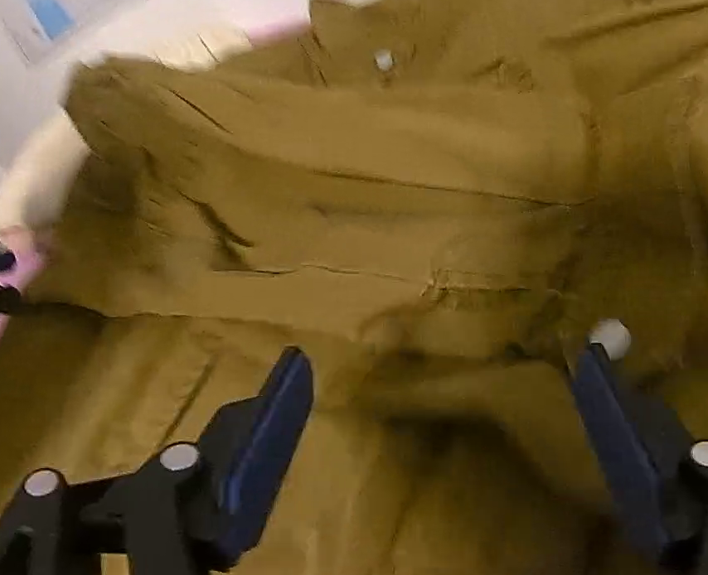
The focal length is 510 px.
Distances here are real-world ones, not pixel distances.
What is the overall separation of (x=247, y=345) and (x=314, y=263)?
49mm

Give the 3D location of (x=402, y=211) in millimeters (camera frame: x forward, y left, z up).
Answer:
(220, -21, 33)

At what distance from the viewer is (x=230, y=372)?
0.743 feet

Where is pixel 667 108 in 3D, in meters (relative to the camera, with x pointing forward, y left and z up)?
(0.142, -0.105, 0.060)

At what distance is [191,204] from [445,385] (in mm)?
206

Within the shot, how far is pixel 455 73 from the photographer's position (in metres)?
0.26

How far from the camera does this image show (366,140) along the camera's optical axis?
227 mm

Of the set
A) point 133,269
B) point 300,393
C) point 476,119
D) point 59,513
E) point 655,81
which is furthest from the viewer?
point 133,269

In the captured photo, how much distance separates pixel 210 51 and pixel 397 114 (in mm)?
318

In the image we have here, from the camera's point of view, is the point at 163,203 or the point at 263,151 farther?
the point at 163,203

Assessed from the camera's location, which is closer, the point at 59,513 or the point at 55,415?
the point at 59,513

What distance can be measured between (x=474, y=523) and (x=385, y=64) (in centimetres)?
28.7

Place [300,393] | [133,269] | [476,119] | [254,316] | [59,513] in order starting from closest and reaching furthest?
1. [59,513]
2. [300,393]
3. [476,119]
4. [254,316]
5. [133,269]

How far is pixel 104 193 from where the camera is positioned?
1.142 feet

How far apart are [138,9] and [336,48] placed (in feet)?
1.01

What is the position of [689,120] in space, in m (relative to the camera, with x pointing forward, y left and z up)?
(0.134, -0.109, 0.053)

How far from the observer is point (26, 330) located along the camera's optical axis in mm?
319

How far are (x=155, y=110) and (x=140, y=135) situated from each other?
0.03 meters

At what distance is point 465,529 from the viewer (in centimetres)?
14.0

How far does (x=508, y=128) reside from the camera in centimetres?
19.3

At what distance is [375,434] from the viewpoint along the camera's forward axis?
0.567ft

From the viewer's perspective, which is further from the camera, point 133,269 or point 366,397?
point 133,269

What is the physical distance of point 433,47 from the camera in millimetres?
290
